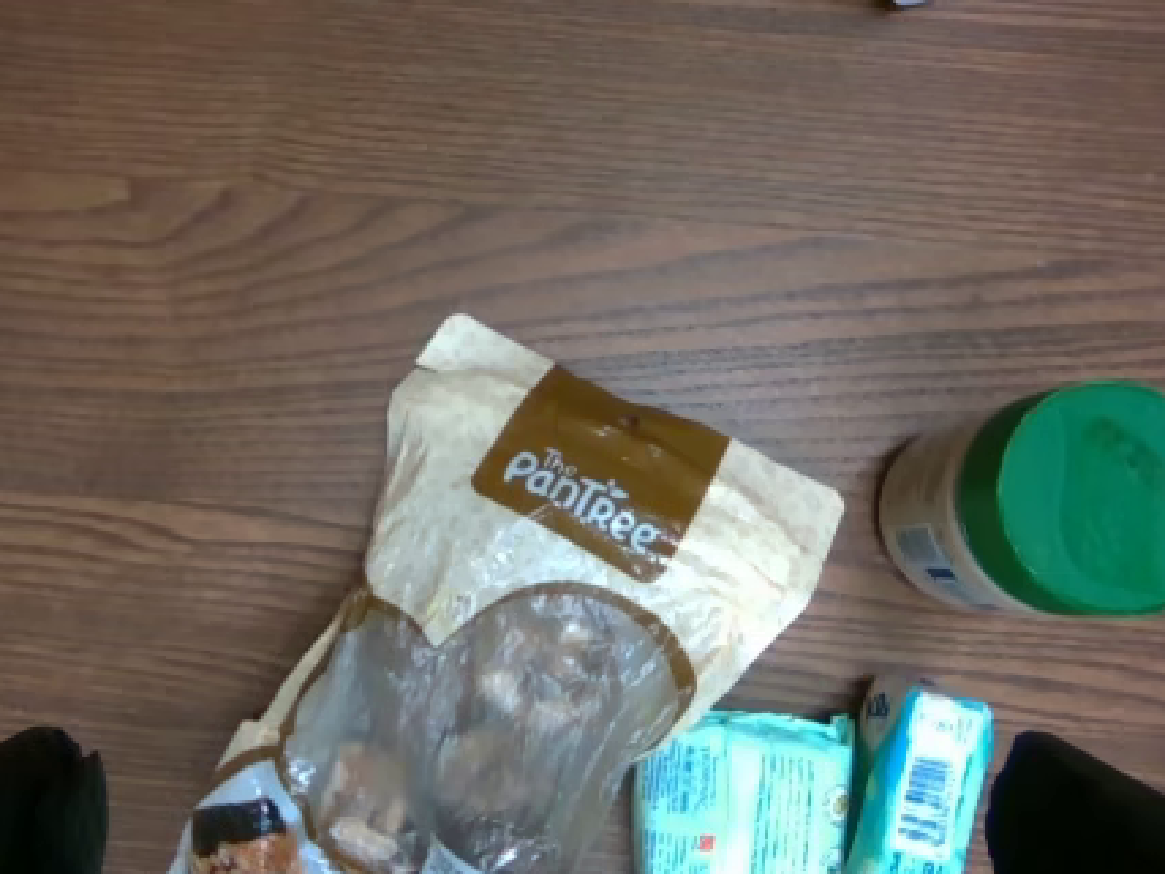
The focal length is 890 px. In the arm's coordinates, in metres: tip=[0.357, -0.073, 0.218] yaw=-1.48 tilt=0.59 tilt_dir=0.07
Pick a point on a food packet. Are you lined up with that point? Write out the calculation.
Food packet: pixel (747, 782)
Where the gripper would land: (502, 658)
Error right in the image ≈ 0.081 m
Error up in the image ≈ -0.039 m
Image right, in the arm's axes = (cos(yaw), sin(yaw)) = (cos(-1.48), sin(-1.48)) = (0.091, -0.996)
Image up, in the arm's axes = (-sin(yaw), cos(yaw)) = (0.996, 0.091)
Move = error right × image right + error up × image up = 0.081 × (0.091, -0.996) + (-0.039) × (0.996, 0.091) = (-0.031, -0.084) m
Target = tip + move = (0.357, -0.073) + (-0.031, -0.084) = (0.326, -0.157) m
Length of the move = √((-0.031)² + (-0.084)²) = 0.090 m
Lined up (within 0.02 m)? 0.090 ≥ 0.02, so no
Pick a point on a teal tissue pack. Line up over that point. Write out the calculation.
Teal tissue pack: pixel (924, 728)
Where the gripper would land: (502, 658)
Error right in the image ≈ 0.129 m
Error up in the image ≈ -0.019 m
Image right, in the arm's axes = (cos(yaw), sin(yaw)) = (cos(-1.48), sin(-1.48)) = (0.091, -0.996)
Image up, in the arm's axes = (-sin(yaw), cos(yaw)) = (0.996, 0.091)
Move = error right × image right + error up × image up = 0.129 × (0.091, -0.996) + (-0.019) × (0.996, 0.091) = (-0.007, -0.130) m
Target = tip + move = (0.357, -0.073) + (-0.007, -0.130) = (0.350, -0.203) m
Length of the move = √((-0.007)² + (-0.130)²) = 0.130 m
Lined up before the move (within 0.02 m)? 0.130 ≥ 0.02, so no
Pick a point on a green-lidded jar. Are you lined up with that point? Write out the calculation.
Green-lidded jar: pixel (1054, 507)
Where the gripper would land: (502, 658)
Error right in the image ≈ 0.151 m
Error up in the image ≈ 0.046 m
Image right, in the arm's axes = (cos(yaw), sin(yaw)) = (cos(-1.48), sin(-1.48)) = (0.091, -0.996)
Image up, in the arm's axes = (-sin(yaw), cos(yaw)) = (0.996, 0.091)
Move = error right × image right + error up × image up = 0.151 × (0.091, -0.996) + 0.046 × (0.996, 0.091) = (0.060, -0.146) m
Target = tip + move = (0.357, -0.073) + (0.060, -0.146) = (0.417, -0.219) m
Length of the move = √(0.060² + (-0.146)²) = 0.158 m
Lined up (within 0.02 m)? 0.158 ≥ 0.02, so no
